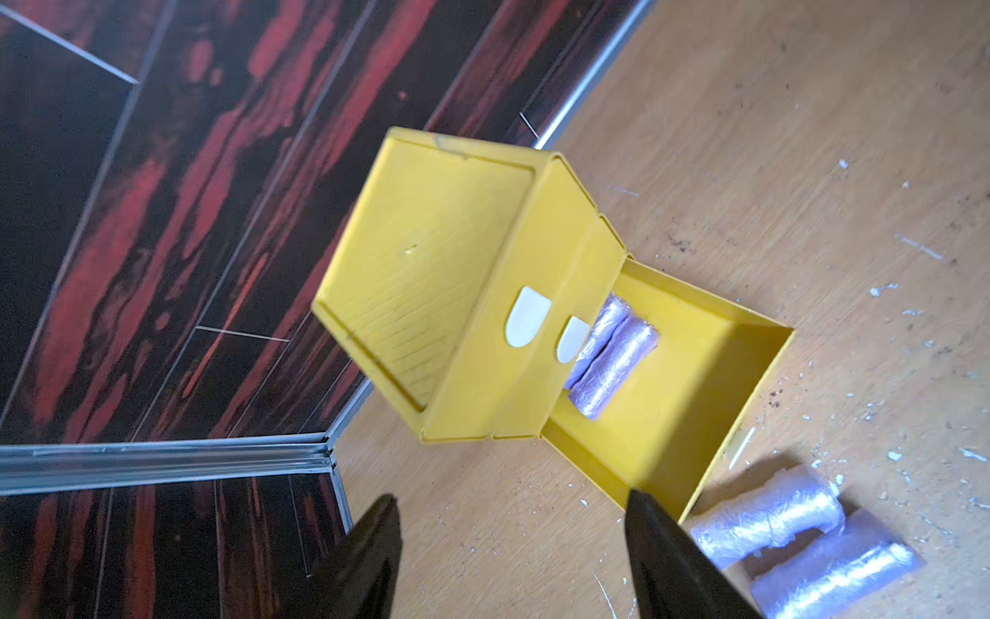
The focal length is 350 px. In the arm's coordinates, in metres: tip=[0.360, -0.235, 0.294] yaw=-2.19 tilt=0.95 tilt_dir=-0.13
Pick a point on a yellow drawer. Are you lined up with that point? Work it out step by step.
Yellow drawer: at (455, 268)
Where the gripper would land if it went straight down: (678, 462)
Error right in the image: about -0.085 m
Error up in the image: about 0.120 m
Image right, in the arm's axes = (cos(yaw), sin(yaw)) = (cos(-2.19), sin(-2.19)) = (-0.580, -0.814)
Image up, in the arm's axes = (-sin(yaw), cos(yaw)) = (0.814, -0.580)
Move = error right * image right + error up * image up = -0.085 * (-0.580, -0.814) + 0.120 * (0.814, -0.580) = (0.147, 0.000) m
Goal = tip + move = (0.360, -0.235) + (0.147, 0.000) = (0.507, -0.235) m
Distance to move = sqrt(0.147^2 + 0.000^2) = 0.147 m
Lined up (within 0.02 m)? 0.147 >= 0.02, so no
